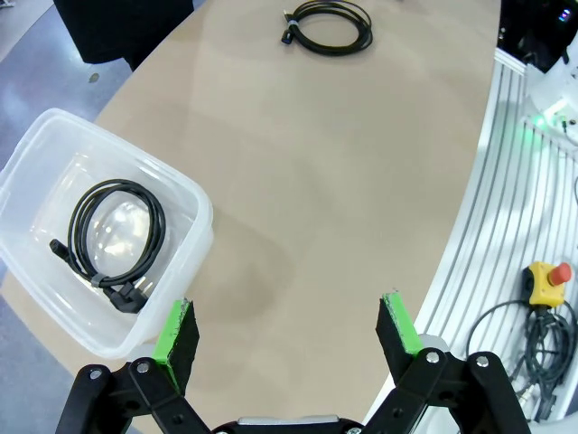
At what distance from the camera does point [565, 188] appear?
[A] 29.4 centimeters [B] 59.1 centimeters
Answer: [B]
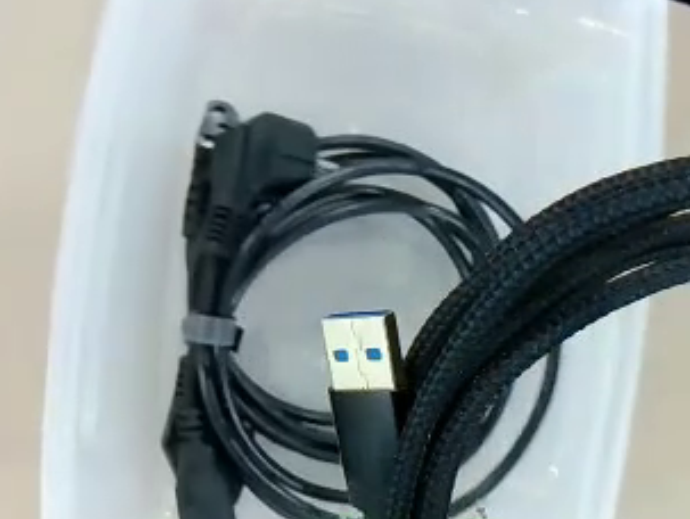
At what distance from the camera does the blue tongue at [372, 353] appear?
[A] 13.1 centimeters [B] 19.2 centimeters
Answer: [A]
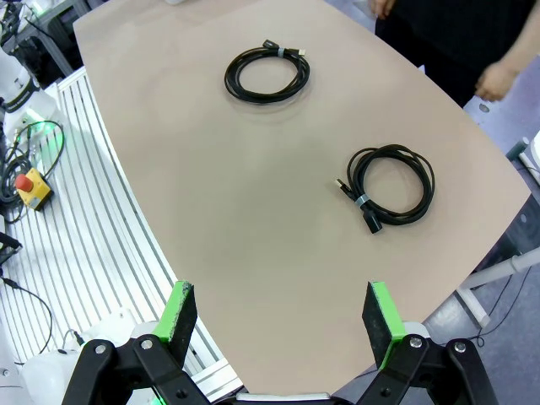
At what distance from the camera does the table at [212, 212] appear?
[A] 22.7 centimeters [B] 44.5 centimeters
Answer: [B]
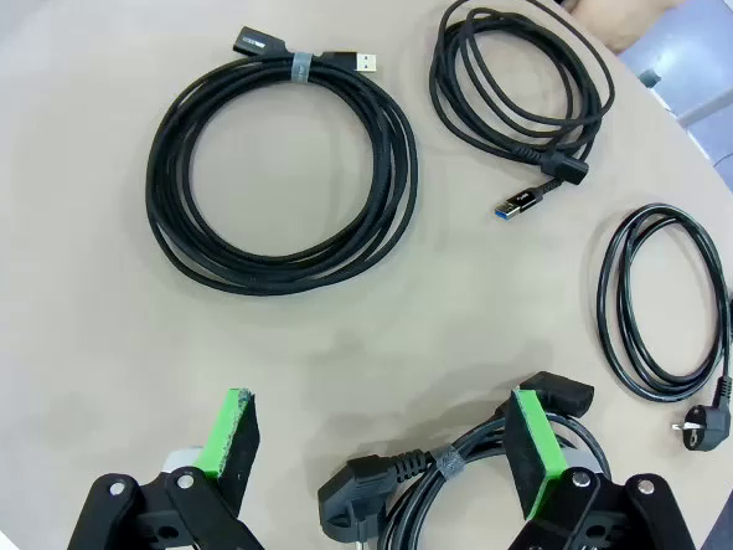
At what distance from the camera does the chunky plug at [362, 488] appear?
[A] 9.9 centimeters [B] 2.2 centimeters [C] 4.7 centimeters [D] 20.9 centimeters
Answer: [D]
